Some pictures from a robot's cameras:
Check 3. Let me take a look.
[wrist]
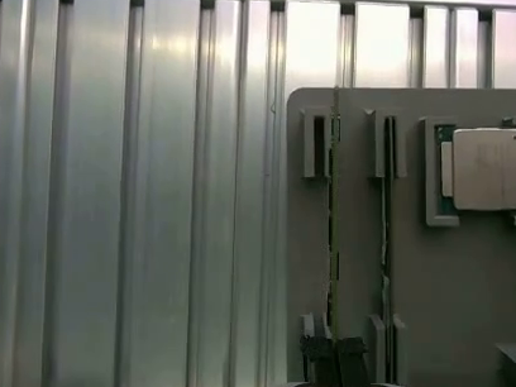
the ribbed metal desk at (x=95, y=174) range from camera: 286 millimetres.
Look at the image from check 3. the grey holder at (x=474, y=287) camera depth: 265 millimetres.
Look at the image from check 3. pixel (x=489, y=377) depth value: 266 millimetres.
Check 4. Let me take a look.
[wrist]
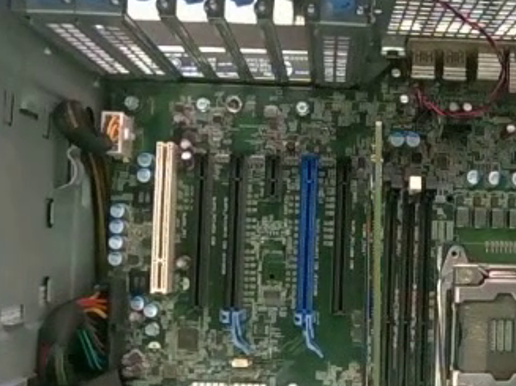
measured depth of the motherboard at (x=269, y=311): 365 millimetres.
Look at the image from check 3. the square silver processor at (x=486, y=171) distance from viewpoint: 250 millimetres.
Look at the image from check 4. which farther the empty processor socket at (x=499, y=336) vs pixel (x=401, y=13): The empty processor socket at (x=499, y=336).
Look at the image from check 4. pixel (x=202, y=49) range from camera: 318 millimetres.
